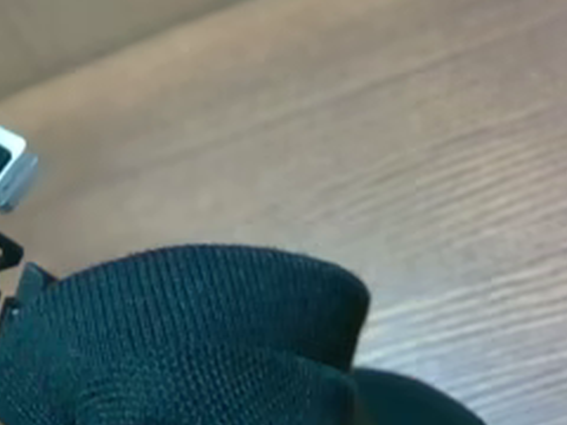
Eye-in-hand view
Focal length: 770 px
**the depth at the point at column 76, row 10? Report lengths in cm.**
73cm

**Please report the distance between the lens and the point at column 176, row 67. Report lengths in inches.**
29in

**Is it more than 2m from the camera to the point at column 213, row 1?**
no

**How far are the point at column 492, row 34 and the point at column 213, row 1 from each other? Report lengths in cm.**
27cm

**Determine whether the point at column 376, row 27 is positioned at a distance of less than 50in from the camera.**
yes

